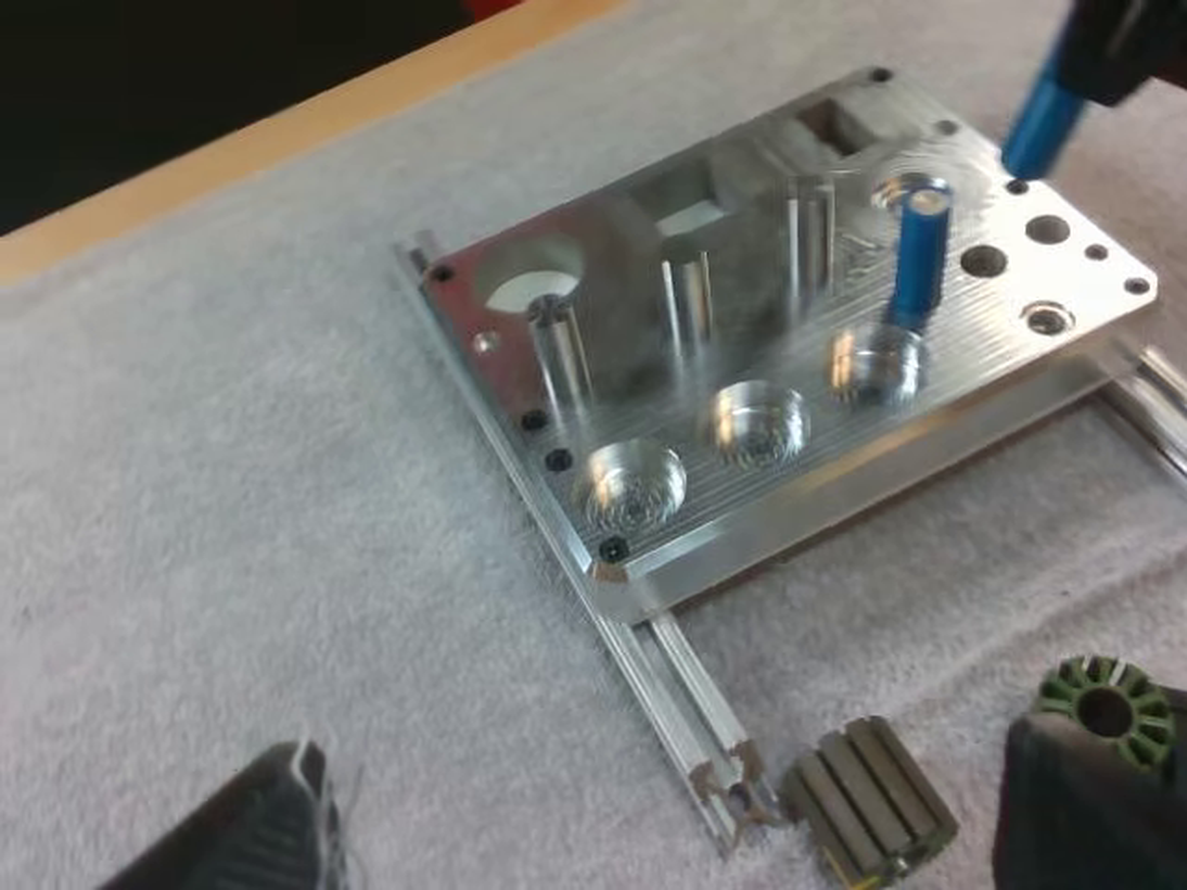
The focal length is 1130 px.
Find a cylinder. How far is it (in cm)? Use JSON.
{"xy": [930, 204], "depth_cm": 38.9}
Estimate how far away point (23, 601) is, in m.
0.464
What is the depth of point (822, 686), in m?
0.396
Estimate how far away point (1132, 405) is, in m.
0.430
